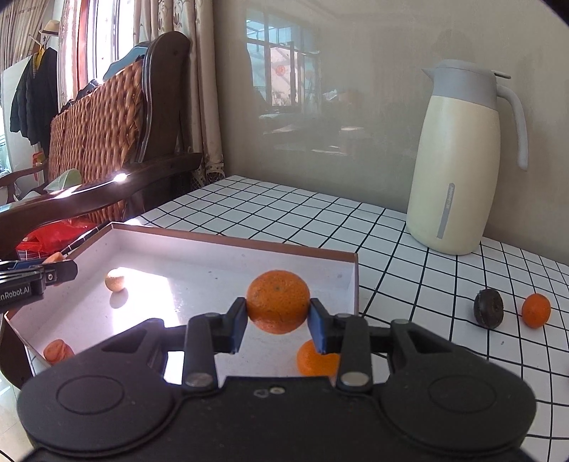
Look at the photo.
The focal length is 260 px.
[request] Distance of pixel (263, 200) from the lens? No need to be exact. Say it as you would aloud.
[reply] fifty centimetres
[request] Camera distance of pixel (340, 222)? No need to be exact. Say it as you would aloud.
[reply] forty-two centimetres
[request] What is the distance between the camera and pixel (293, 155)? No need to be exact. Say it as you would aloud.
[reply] fifty-seven centimetres
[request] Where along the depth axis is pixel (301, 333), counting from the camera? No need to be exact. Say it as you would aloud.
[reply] twenty-three centimetres
